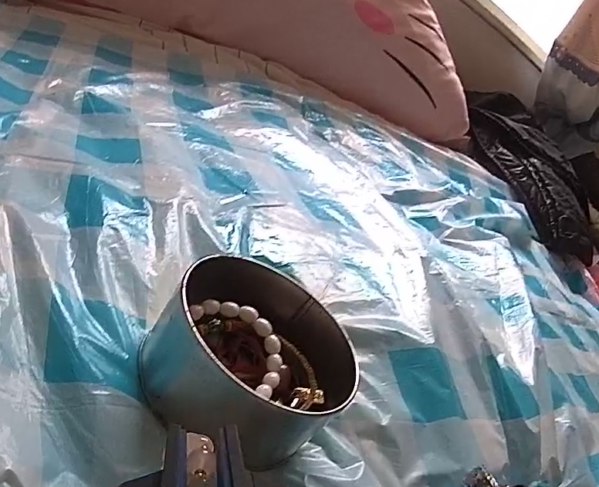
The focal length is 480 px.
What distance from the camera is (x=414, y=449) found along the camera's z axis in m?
0.265

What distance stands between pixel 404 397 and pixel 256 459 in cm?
13.0

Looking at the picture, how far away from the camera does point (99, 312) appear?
216 mm

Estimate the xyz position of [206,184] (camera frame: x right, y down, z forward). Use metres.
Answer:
(-0.078, -0.051, 0.399)

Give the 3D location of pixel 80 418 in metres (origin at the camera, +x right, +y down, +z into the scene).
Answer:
(-0.086, 0.069, 0.165)

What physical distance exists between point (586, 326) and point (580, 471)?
44.2cm

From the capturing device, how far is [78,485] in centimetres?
14.2

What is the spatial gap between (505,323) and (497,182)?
23.93 inches

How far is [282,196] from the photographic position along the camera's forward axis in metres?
0.450

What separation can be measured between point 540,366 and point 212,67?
0.640 m

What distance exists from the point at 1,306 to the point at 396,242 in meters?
0.360

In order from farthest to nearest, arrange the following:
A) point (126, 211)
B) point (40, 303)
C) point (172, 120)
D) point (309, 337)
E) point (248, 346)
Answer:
1. point (172, 120)
2. point (126, 211)
3. point (309, 337)
4. point (248, 346)
5. point (40, 303)

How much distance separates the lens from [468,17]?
47.73 inches

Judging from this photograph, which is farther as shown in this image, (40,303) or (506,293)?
(506,293)

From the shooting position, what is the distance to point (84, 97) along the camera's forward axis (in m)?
0.450

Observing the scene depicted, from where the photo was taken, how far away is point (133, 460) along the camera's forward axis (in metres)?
0.165

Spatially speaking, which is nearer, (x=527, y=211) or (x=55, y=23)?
(x=55, y=23)

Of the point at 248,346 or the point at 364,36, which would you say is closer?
the point at 248,346

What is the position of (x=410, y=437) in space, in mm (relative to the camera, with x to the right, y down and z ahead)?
(72, 115, 270)

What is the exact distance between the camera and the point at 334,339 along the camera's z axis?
0.831 ft

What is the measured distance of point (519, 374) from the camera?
1.248 feet

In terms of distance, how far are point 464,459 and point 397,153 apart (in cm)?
63.8

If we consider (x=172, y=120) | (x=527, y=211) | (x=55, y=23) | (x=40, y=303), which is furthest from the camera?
(x=527, y=211)
